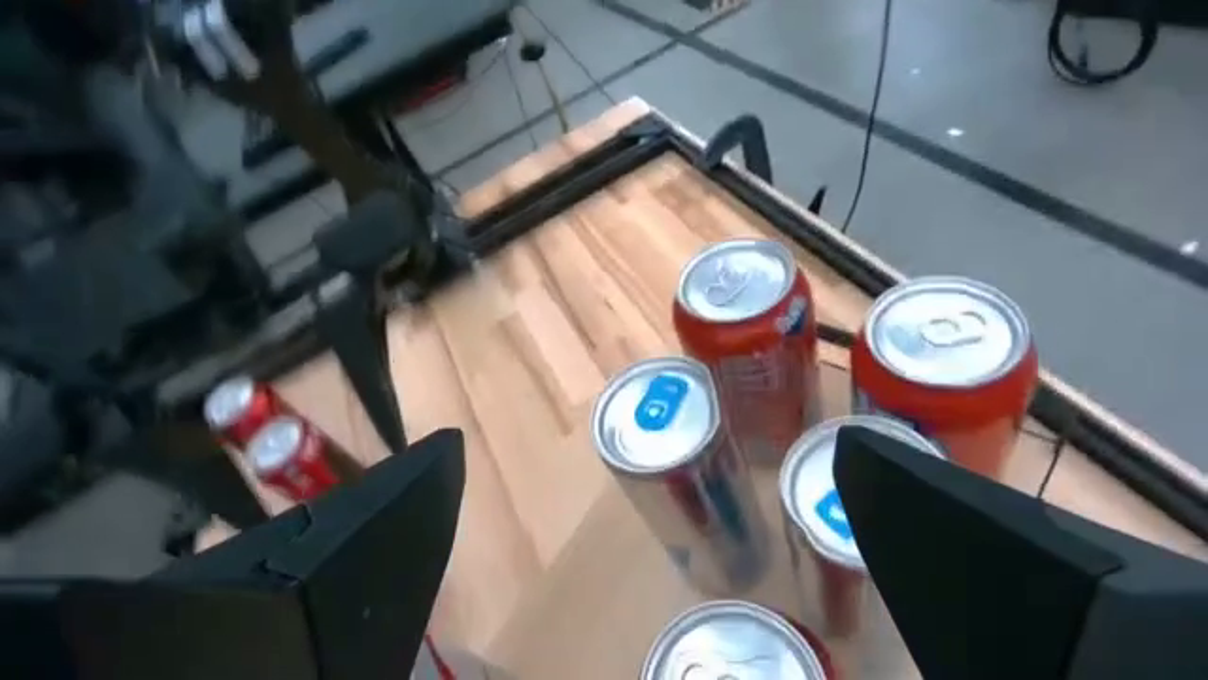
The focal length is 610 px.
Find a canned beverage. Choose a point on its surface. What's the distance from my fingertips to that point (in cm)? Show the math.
Where the fingertips would meet: at (657, 448), depth ≈ 10.9 cm
Canned beverage: at (665, 446), depth ≈ 22.2 cm
Ahead = object depth - fingertip depth = 22.2 - 10.9 = 11.3 cm
Right of the fingertips ≈ 1.4 cm
Down from the fingertips ≈ 1.8 cm
Total distance = √(ahead² + right² + down²) = √(11.3² + 1.4² + 1.8²) = 11.5 cm
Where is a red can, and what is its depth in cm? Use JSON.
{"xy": [287, 446], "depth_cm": 52.6}
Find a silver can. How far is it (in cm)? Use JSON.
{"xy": [727, 641], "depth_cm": 18.7}
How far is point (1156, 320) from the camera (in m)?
1.378
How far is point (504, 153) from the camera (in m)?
2.759
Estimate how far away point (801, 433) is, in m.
0.328
